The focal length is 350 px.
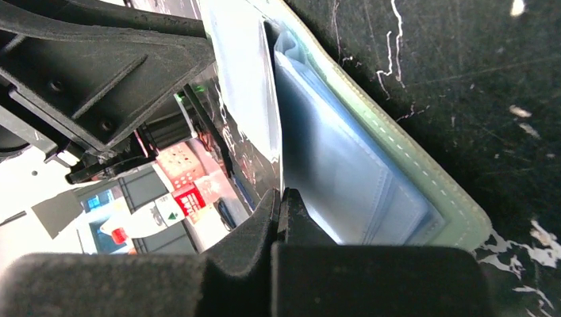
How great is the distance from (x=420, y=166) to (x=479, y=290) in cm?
5.4

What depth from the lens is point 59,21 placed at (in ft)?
0.542

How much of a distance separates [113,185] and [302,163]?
9.962 ft

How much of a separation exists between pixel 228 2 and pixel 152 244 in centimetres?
245.6

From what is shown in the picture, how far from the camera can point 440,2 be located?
6.2 cm

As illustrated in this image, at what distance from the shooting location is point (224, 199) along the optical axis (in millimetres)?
714

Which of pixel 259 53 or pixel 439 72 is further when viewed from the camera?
pixel 259 53

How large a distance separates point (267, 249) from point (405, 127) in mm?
46

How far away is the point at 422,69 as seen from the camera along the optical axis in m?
0.073

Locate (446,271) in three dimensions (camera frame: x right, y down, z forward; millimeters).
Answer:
(15, 11, 31)

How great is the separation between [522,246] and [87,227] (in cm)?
333.9

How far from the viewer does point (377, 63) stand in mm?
86

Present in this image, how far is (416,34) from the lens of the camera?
0.070m

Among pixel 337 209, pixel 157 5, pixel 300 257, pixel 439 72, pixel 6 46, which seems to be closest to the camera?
pixel 300 257

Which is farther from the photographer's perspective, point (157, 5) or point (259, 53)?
point (157, 5)

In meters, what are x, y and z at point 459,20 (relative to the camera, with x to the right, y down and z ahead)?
(0.033, -0.025, 0.060)

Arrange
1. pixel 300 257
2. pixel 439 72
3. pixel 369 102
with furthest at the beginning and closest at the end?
pixel 369 102 > pixel 439 72 > pixel 300 257

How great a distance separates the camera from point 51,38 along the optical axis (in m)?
0.161

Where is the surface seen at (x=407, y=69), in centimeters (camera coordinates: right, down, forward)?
(2.9, -2.1, 7.7)

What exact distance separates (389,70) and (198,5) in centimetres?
17.0

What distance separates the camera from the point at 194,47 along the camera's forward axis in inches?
7.21

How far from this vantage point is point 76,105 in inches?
7.23

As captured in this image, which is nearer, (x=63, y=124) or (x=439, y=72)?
(x=439, y=72)
